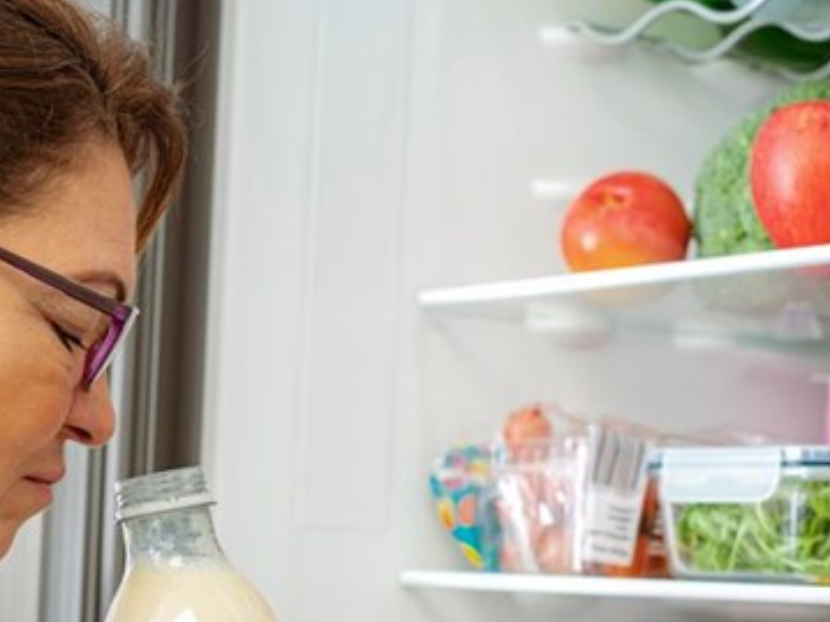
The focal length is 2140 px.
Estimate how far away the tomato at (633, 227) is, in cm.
166.8
